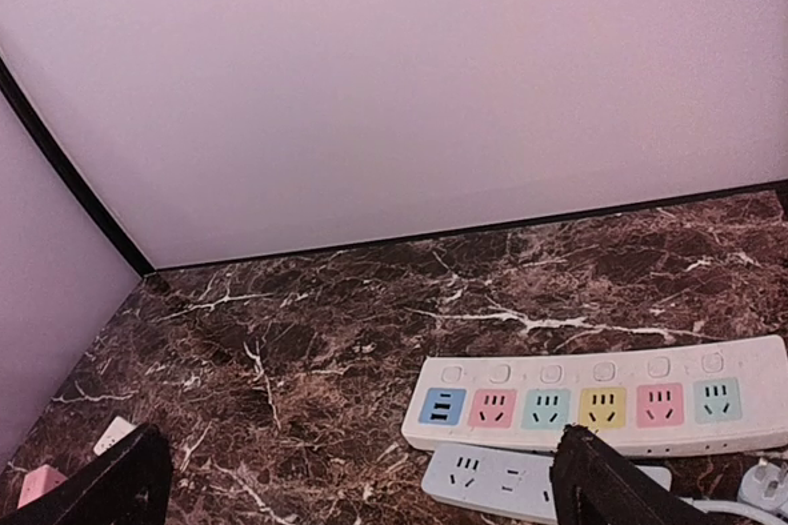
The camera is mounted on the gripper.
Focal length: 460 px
If the white power strip located at x=716, y=397 were moved slightly rightward in the frame, would it get farther from the shorter grey power strip located at x=483, y=479 in the image?
yes
In a y-up frame laid over the photo, is the y component of the offset vector from the white power strip located at x=716, y=397 toward the shorter grey power strip located at x=483, y=479 positive or negative?
negative
Between the white power strip located at x=716, y=397 and the shorter grey power strip located at x=483, y=479, which has the larger pixel column number, counting from the image's left edge: the shorter grey power strip located at x=483, y=479 or the white power strip located at x=716, y=397?
the white power strip
